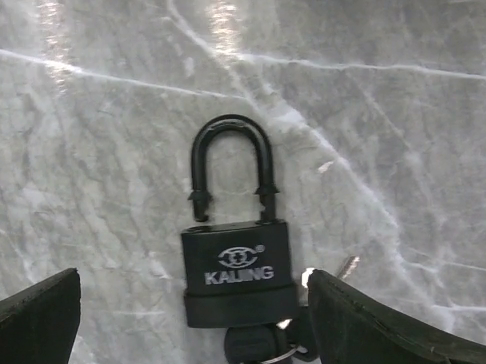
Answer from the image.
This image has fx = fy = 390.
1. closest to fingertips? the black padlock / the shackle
The nearer one: the black padlock.
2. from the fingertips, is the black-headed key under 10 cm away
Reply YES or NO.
YES
